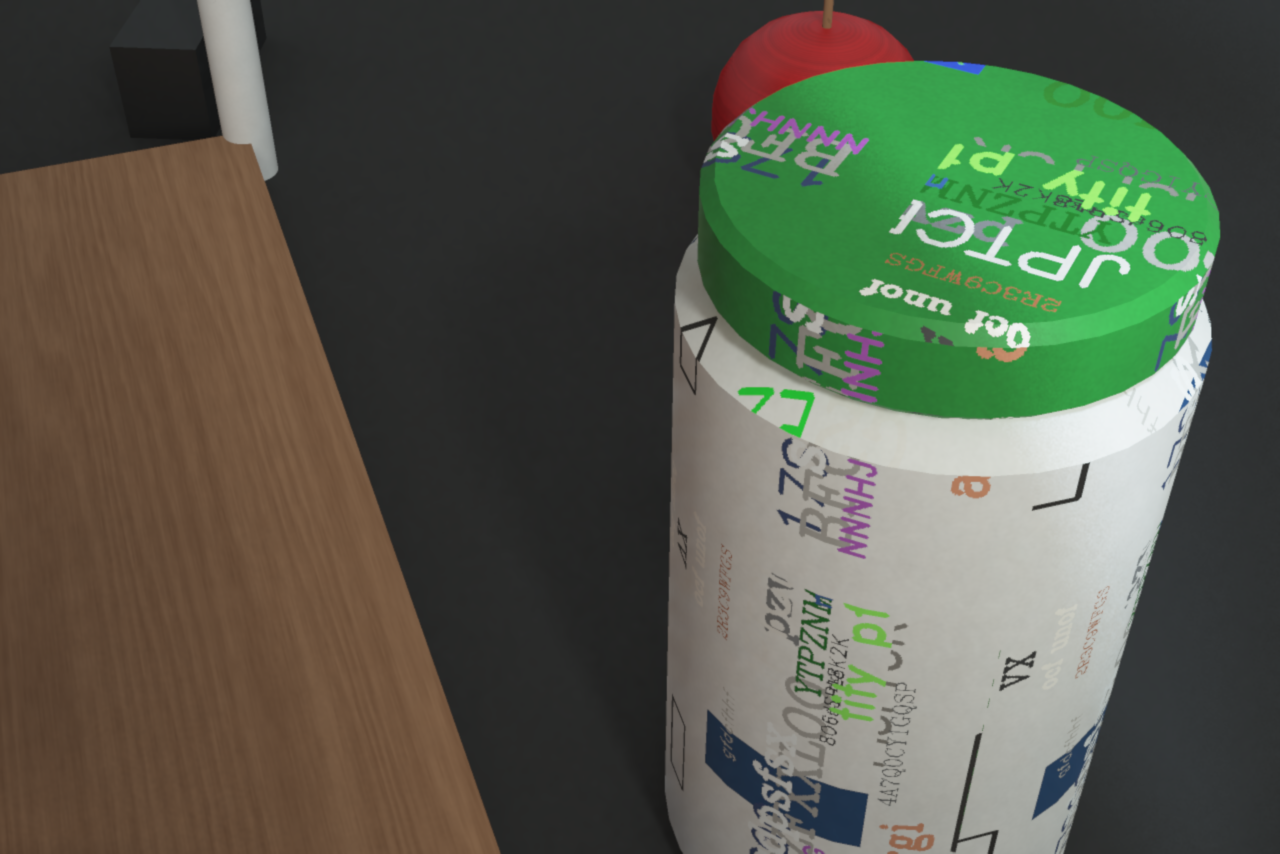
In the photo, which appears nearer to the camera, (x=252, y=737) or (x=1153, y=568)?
(x=252, y=737)

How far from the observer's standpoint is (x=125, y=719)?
307 mm

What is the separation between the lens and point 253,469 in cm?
36.1

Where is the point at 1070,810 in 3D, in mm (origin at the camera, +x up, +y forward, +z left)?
(-65, 273, -73)

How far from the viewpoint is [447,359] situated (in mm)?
413

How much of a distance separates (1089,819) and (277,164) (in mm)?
302

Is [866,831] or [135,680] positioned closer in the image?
[866,831]

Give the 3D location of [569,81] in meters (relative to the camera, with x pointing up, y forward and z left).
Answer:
(0.112, 0.522, 0.023)

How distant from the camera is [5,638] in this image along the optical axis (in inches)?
12.71

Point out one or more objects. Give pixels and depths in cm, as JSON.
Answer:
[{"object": "jar", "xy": [920, 455], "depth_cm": 20.3}]

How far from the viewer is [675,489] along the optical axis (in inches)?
9.72

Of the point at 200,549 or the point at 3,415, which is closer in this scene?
the point at 200,549

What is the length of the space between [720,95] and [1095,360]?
26.0cm

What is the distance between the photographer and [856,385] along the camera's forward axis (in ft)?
0.66

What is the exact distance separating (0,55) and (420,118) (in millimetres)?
149

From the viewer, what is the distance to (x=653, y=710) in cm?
32.6

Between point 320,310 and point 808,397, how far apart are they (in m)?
0.25

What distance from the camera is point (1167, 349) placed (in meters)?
0.20
